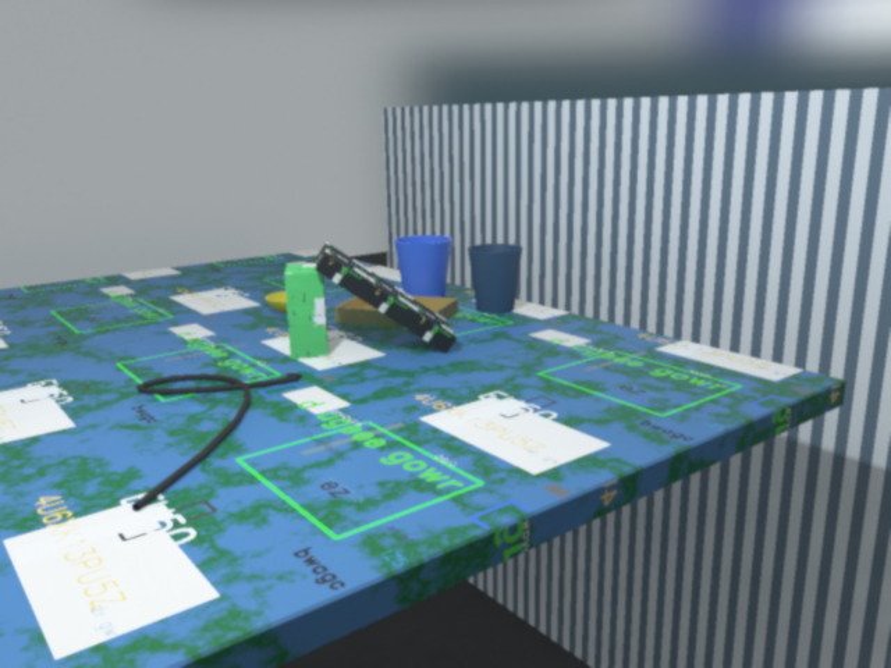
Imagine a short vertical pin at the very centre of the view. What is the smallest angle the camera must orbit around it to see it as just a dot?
75 deg
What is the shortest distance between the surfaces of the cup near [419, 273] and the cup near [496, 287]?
3.5 cm
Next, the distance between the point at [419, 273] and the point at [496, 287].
12.0 cm
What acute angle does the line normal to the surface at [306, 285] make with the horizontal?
0 deg
